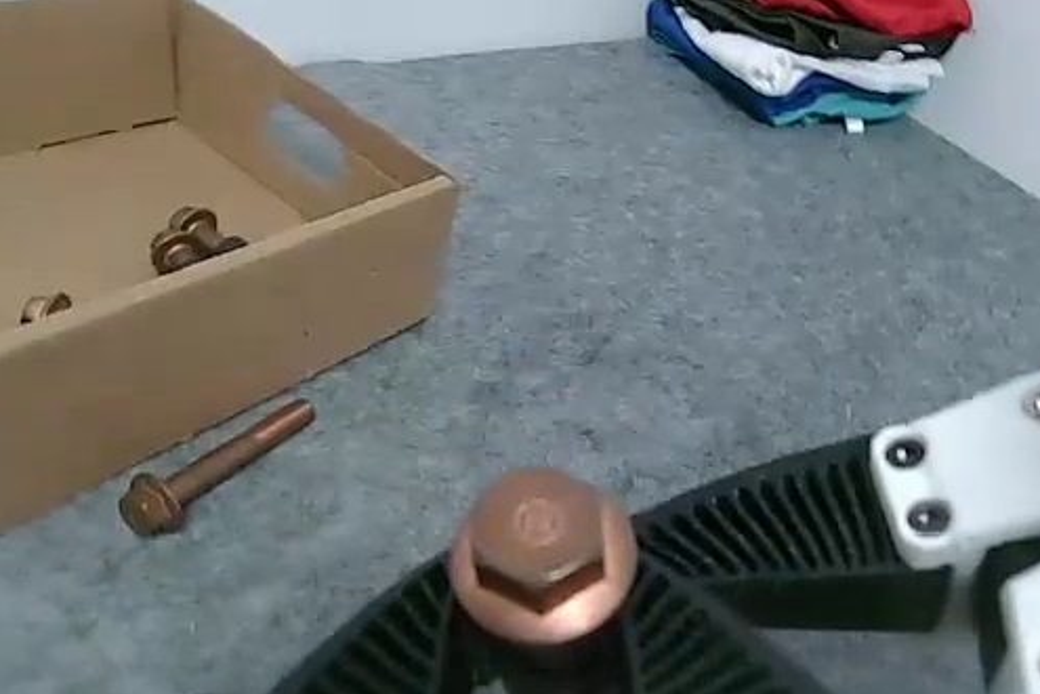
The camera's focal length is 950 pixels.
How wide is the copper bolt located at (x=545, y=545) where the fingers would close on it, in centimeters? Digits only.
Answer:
2
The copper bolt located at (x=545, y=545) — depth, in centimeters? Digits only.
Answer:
10
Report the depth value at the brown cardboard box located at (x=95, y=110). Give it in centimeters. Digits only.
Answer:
43
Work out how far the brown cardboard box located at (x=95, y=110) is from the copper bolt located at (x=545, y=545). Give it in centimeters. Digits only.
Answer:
42
